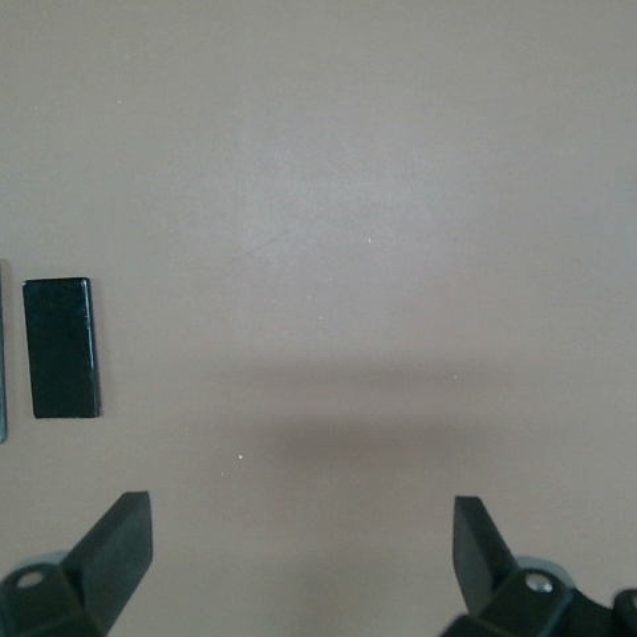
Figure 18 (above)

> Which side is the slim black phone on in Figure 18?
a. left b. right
a
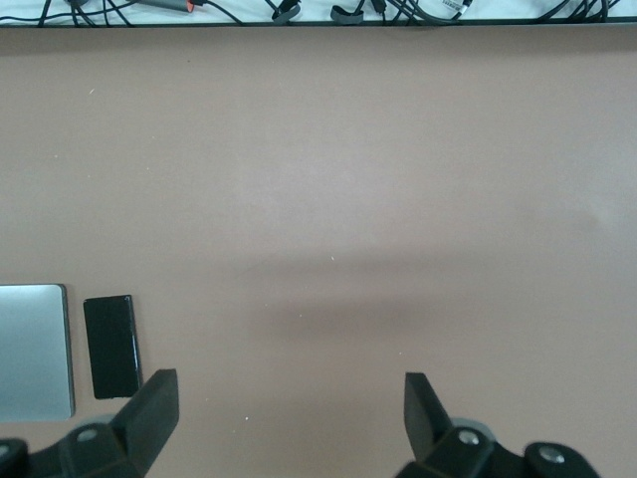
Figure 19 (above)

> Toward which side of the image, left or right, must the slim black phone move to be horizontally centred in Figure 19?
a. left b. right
b
